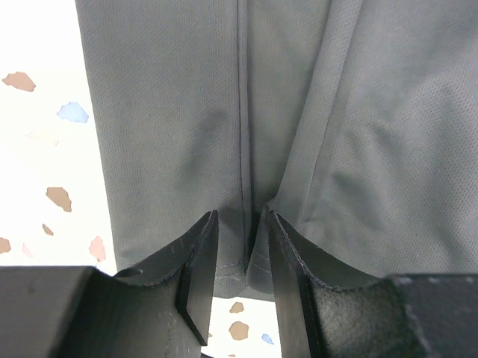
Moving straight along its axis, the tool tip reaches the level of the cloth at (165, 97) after 4.5 cm.
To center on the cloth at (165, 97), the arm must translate left.
